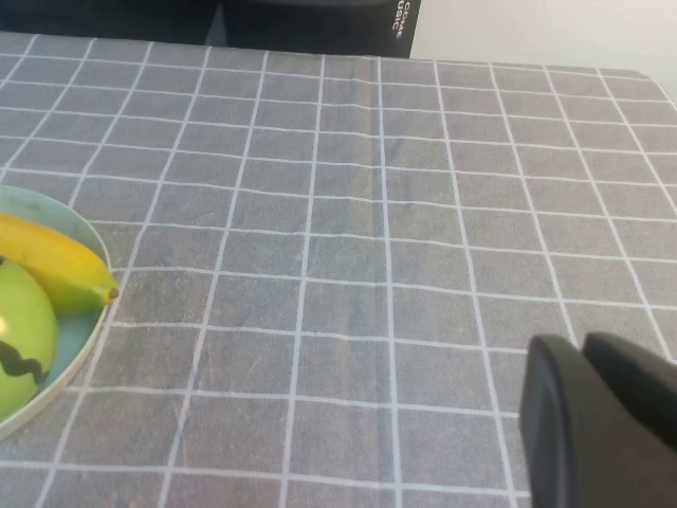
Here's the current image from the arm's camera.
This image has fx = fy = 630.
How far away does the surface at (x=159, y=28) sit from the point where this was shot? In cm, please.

60.7 cm.

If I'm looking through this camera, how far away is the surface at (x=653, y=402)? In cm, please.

9.0 cm.

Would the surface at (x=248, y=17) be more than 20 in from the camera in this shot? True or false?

True.

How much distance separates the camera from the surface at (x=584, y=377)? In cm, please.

9.7 cm.

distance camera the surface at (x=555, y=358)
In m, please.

0.108 m.

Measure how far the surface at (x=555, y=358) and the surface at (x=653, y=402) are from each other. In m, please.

0.020 m.

